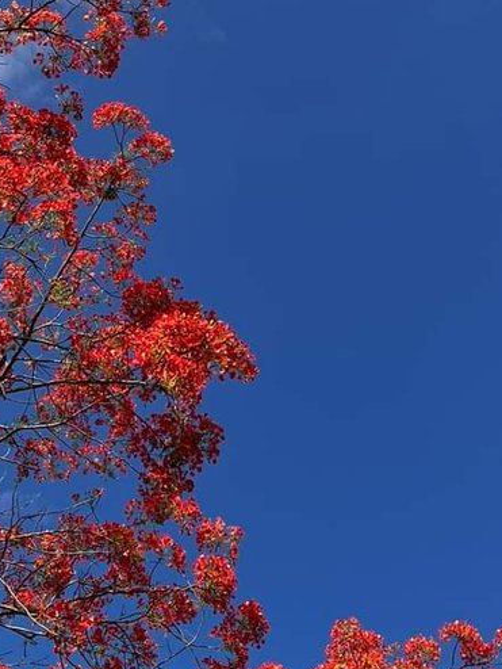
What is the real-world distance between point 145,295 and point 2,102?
206 centimetres

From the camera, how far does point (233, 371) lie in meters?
7.90

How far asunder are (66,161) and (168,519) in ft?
9.78

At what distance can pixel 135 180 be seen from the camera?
844 cm

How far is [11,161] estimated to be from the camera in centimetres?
756

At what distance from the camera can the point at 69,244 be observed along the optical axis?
737cm

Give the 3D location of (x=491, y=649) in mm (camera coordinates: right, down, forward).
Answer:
(2357, 3081, 10961)

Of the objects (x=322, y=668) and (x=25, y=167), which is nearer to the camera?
(x=25, y=167)

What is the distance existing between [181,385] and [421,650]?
493 cm

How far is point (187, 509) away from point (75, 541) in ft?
3.00

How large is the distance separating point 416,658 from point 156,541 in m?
3.85

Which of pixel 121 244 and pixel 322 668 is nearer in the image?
pixel 121 244

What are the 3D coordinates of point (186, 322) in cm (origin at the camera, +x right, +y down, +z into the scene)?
(-51, -10, 777)

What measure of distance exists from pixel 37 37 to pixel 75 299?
2.07 m

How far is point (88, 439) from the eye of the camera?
7.93m

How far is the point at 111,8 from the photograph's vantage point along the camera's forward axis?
7.66m

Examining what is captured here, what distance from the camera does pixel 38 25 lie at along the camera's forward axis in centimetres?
735

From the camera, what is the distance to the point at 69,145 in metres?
8.29

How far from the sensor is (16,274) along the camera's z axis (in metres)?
7.87

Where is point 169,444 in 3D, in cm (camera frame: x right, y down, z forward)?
(-66, 85, 809)
